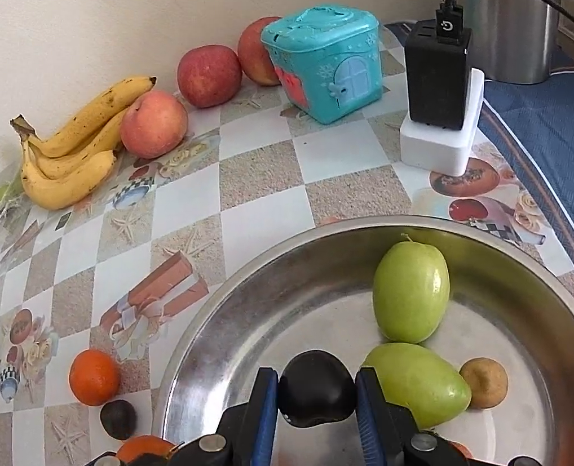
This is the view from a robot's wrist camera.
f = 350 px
**Question:** Find the distance between pixel (383, 168) and the camera.
A) 4 inches
B) 3 inches
C) 6 inches
D) 10 inches
**Answer:** D)

**Question:** Compute the depth of pixel (283, 465) in camera coordinates.
A) 4 inches
B) 10 inches
C) 16 inches
D) 6 inches
**Answer:** D)

**Question:** Need the farther of pixel (431, 78) and pixel (202, 116) from the camera.
A) pixel (431, 78)
B) pixel (202, 116)
**Answer:** B)

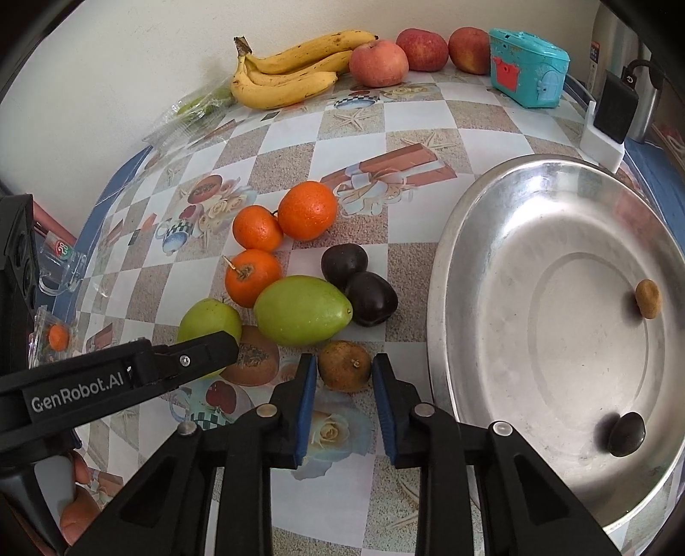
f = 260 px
**Question:** Find the distance between pixel (295, 197) and the camera.
A) 6 inches
B) 3 inches
C) 12 inches
**Answer:** A)

**Question:** Compute the depth of pixel (507, 132) in camera coordinates.
A) 7 inches
B) 3 inches
**Answer:** A)

**Question:** Need the farther of pixel (245, 125) and pixel (156, 411) from the camera.
A) pixel (156, 411)
B) pixel (245, 125)
**Answer:** B)

